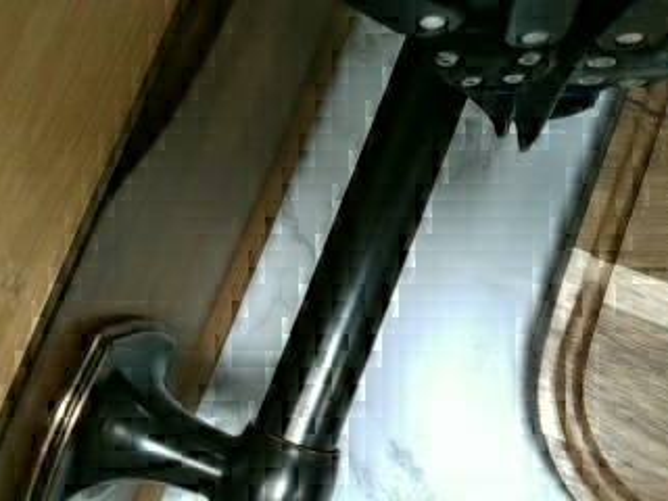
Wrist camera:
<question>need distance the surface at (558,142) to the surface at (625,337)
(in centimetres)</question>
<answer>7.5 cm</answer>
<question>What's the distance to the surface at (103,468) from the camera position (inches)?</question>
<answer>5.9 in</answer>
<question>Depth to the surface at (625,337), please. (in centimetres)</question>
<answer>21.8 cm</answer>
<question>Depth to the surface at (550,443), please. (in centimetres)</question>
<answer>21.8 cm</answer>
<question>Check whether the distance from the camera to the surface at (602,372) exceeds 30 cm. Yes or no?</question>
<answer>No</answer>
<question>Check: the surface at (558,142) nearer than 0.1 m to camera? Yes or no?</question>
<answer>No</answer>
